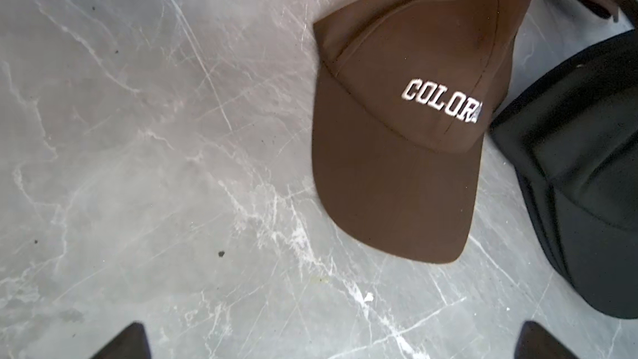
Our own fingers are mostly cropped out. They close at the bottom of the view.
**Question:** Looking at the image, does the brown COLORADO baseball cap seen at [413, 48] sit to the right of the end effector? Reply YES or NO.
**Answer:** YES

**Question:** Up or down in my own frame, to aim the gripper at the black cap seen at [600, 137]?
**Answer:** down

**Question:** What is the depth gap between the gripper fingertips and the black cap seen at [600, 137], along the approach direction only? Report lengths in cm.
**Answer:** 21.6cm

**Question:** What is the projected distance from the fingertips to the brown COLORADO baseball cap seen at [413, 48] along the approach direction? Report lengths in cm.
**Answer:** 20.8cm

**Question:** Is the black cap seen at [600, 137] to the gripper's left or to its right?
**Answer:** right

